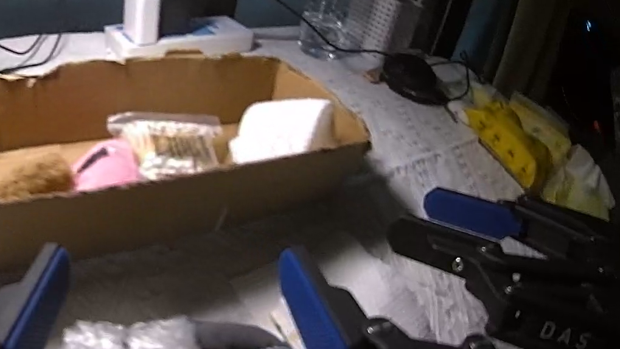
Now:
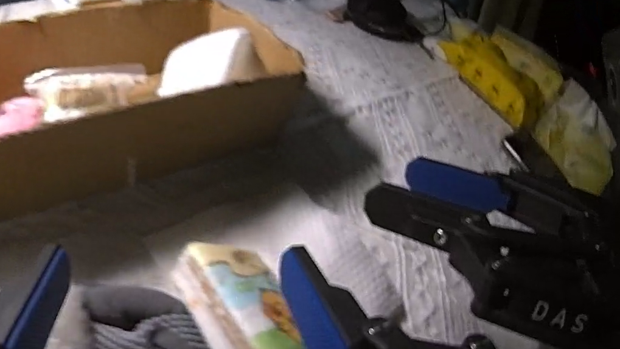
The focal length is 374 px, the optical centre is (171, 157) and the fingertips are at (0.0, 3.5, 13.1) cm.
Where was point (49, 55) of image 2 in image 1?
[132, 98]
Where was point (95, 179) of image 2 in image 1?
[189, 225]
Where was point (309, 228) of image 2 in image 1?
[367, 276]
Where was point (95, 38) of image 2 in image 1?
[176, 86]
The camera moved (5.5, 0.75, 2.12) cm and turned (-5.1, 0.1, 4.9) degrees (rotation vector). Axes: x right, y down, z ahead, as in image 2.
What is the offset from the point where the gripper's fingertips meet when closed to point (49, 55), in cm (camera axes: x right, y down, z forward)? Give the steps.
Match in image 1: (132, 98)
Lens distortion: too large to triangulate
Depth ≈ 26.5 cm
Right of the camera ≈ -9.2 cm
Down from the camera ≈ -7.7 cm
Offset = (right, down, depth) − fingertips = (-9.2, -7.7, 26.5) − (0.0, 3.5, 13.1) = (-9.2, -11.2, 13.4) cm
Between the fingers? no
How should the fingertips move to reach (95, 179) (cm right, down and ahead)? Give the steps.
Match in image 1: (189, 225)
Lens distortion: small
With the camera's turn undone = (189, 225) rotated by (5.1, -0.1, -4.9) degrees = (192, 189)
Disparity in x = 192 − 95 = 97 px
Pixels from centre = 192 − 171 = 21 px
Depth = (focal length × move right − pixels from centre × move ahead) ÷ disparity = (374 × 5.5 − 21 × 2.12) ÷ 97 = (2057 − 44.52) ÷ 97 = 2012.48 ÷ 97 = 20.7 cm
Right of the camera = (x − centre x) × depth ÷ focal length = (95 − 171) × 20.7 ÷ 374 = -4.2 cm
Down from the camera = (y − centre y) × depth ÷ focal length = (179 − 157) × 20.7 ÷ 374 = 1.2 cm
Offset = (right, down, depth) − fingertips = (-4.2, 1.2, 20.7) − (0.0, 3.5, 13.1) = (-4.2, -2.3, 7.6) cm
Between the fingers? no
